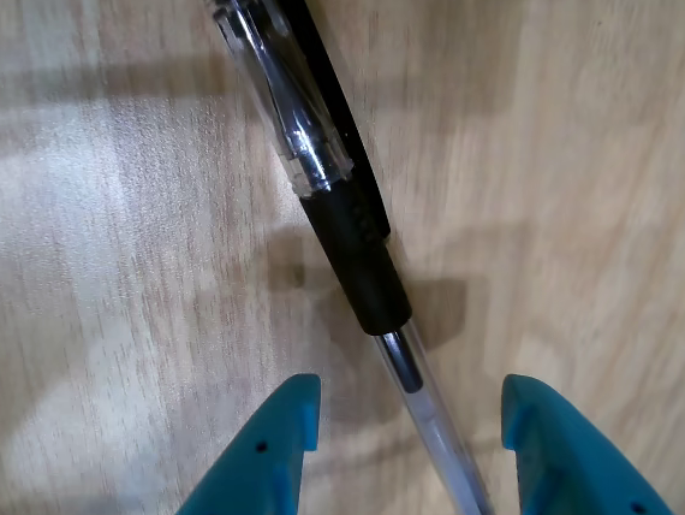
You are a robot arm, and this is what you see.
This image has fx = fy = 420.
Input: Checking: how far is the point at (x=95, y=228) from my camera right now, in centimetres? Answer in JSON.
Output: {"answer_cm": 11.1}
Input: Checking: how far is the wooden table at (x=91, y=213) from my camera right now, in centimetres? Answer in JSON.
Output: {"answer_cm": 11.0}
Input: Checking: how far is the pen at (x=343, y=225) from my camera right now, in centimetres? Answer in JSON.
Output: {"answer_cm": 11.2}
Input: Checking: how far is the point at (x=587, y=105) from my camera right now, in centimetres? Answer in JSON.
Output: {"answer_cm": 12.9}
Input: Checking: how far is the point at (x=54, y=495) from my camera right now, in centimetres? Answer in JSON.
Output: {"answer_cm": 14.1}
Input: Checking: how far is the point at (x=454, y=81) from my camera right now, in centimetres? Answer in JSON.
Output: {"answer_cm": 12.0}
